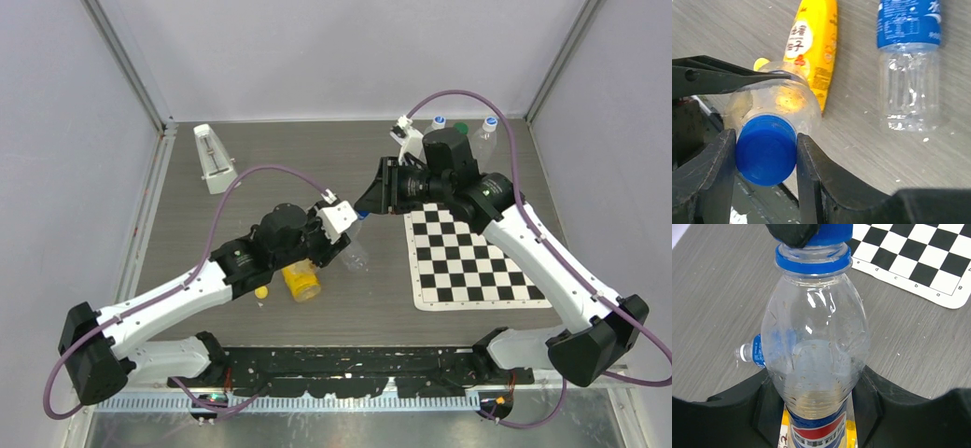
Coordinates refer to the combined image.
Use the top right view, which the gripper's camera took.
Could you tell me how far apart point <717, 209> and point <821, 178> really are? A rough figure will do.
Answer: A straight line from point <717, 209> to point <821, 178> would be 4 centimetres long.
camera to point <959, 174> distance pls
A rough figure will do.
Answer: In this image, the depth of point <959, 174> is roughly 37 centimetres.
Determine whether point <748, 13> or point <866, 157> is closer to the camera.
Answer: Looking at point <748, 13> and point <866, 157>, the camera sits closer to point <866, 157>.
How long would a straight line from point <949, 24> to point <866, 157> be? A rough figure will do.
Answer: The 3D distance between point <949, 24> and point <866, 157> comes to 19 centimetres.
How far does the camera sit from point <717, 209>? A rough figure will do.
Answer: The distance from the camera to point <717, 209> is 10 centimetres.
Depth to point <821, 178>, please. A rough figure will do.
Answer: The distance from the camera to point <821, 178> is 9 centimetres.
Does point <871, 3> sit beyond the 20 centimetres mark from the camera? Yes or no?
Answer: yes
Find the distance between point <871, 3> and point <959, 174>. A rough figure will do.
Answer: The Euclidean distance from point <871, 3> to point <959, 174> measures 24 centimetres.
